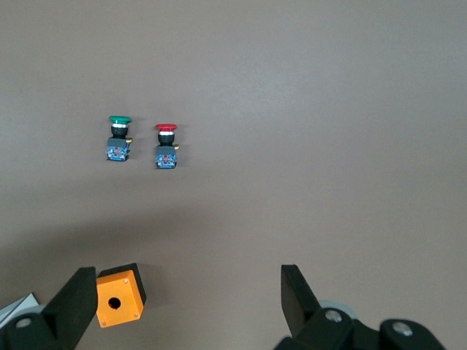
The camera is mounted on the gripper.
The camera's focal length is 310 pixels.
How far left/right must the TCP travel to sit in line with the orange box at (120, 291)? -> Left by 139 mm.
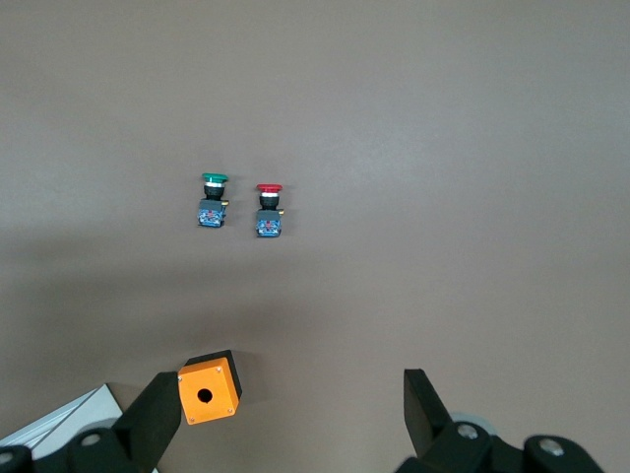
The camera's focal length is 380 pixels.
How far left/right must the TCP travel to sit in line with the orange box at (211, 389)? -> Left by 140 mm.
